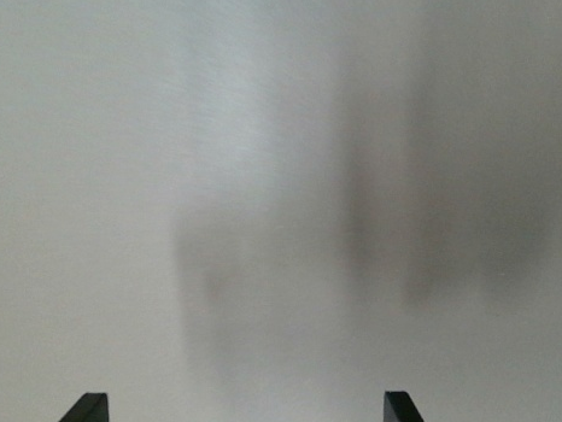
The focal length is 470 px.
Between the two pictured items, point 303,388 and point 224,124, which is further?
point 303,388

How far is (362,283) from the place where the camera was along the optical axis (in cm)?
20.3

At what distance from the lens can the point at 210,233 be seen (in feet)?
0.667

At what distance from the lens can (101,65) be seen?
19.3 cm

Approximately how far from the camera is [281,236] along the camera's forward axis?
201mm

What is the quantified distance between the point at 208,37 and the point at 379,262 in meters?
0.116

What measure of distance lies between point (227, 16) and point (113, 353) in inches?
6.25

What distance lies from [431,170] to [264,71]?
0.078m

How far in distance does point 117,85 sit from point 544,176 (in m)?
0.178

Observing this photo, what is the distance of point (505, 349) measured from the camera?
20.4 centimetres

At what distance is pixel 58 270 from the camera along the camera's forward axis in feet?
0.694

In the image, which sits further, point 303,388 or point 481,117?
point 303,388

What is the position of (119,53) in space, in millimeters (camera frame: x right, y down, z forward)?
(-66, -64, 191)

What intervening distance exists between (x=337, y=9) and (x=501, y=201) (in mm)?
102

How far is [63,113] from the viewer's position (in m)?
0.198

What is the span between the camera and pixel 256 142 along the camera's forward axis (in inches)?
7.65

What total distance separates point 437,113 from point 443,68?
0.017 m

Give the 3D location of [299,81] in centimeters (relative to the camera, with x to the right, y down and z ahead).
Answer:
(0.7, -5.2, 18.8)

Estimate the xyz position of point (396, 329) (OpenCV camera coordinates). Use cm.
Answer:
(5.1, 5.3, 20.6)

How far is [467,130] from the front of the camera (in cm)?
18.8
